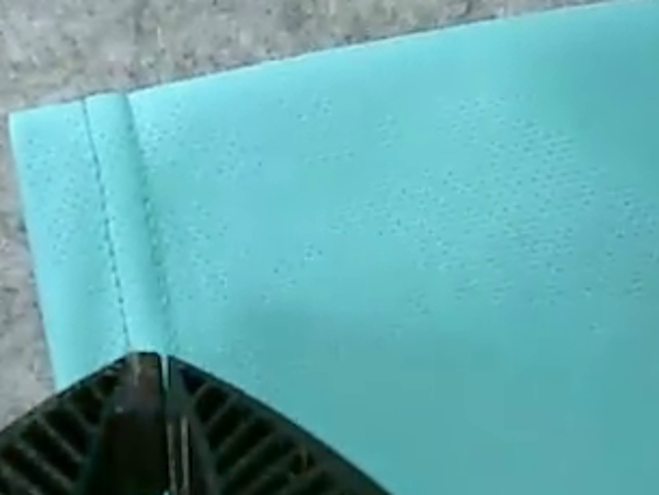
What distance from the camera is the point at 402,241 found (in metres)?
0.16

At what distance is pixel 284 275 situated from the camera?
0.503 ft

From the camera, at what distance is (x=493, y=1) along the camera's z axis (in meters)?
0.17

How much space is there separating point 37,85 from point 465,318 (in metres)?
0.08

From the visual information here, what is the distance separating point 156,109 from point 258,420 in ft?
0.22

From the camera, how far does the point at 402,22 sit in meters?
0.17

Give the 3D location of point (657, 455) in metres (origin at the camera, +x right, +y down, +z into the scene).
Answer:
(0.048, 0.030, 0.153)

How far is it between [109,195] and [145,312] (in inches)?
0.80

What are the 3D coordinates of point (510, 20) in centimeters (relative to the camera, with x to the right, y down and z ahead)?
(3.0, -3.8, 17.1)

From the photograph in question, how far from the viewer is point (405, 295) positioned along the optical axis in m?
0.15

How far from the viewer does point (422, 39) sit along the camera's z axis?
168 mm

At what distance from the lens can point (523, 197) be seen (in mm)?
159

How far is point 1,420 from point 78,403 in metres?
0.04

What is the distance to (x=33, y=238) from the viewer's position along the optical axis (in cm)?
15.6

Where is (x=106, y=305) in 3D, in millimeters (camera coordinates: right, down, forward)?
(-35, 9, 151)

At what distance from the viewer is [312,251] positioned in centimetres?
15.4

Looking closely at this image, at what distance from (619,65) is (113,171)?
0.275 ft

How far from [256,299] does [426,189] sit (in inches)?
1.27
